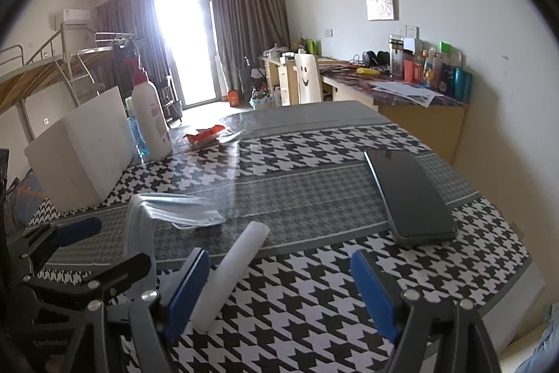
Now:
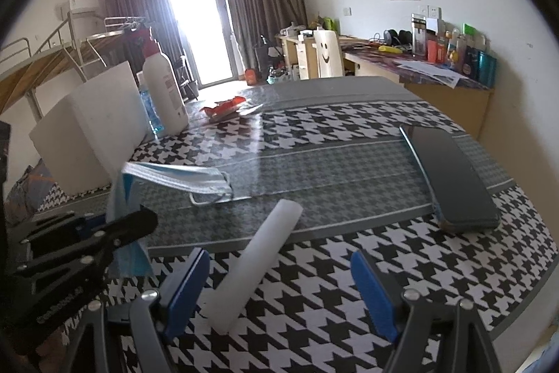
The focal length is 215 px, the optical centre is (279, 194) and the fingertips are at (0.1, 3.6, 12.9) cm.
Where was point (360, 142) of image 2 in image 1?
[327, 167]
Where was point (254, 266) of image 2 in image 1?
[228, 277]
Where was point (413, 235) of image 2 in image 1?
[368, 249]
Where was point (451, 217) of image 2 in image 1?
[405, 232]
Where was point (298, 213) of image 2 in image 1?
[265, 233]
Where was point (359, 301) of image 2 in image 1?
[317, 306]
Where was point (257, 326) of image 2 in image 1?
[231, 327]
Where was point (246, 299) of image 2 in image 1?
[222, 304]
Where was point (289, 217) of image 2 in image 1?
[257, 236]
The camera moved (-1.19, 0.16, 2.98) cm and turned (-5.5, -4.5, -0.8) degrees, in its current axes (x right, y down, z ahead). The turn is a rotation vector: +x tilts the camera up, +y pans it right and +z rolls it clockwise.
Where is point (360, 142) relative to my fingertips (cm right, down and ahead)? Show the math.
Match in image 1: (327, 167)
Lens distortion: too large to triangulate
Estimated depth ≈ 23.6 cm
Right of the camera ≈ 9.6 cm
Down from the camera ≈ -6.1 cm
From the fingertips = (right, down, depth) - fingertips = (9.6, -6.1, 23.6) - (0.1, 3.6, 12.9) = (9.5, -9.7, 10.7) cm
Between the fingers? no
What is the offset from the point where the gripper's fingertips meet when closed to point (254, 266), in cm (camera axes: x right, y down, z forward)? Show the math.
Match in image 1: (228, 277)
Lens distortion: too large to triangulate
Estimated depth ≈ 13.5 cm
Right of the camera ≈ -1.7 cm
Down from the camera ≈ 4.8 cm
From the fingertips = (right, down, depth) - fingertips = (-1.7, 4.8, 13.5) - (0.1, 3.6, 12.9) = (-1.8, 1.2, 0.6) cm
Between the fingers? maybe
